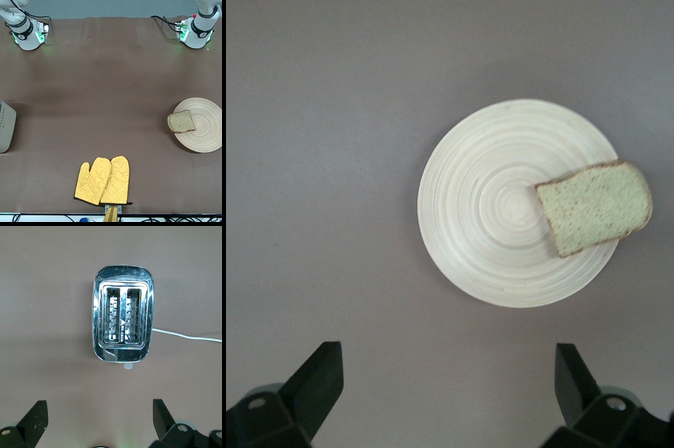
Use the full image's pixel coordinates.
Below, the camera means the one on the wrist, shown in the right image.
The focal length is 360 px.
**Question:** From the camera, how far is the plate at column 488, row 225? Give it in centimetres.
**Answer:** 55.5cm

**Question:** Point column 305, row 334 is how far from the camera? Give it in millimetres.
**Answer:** 618mm

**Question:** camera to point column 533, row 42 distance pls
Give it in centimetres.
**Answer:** 52.0cm

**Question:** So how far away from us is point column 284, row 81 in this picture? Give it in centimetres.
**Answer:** 55.4cm

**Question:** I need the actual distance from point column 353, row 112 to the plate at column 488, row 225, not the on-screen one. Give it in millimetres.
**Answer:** 264mm

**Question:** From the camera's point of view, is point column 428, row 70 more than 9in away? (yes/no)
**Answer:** yes

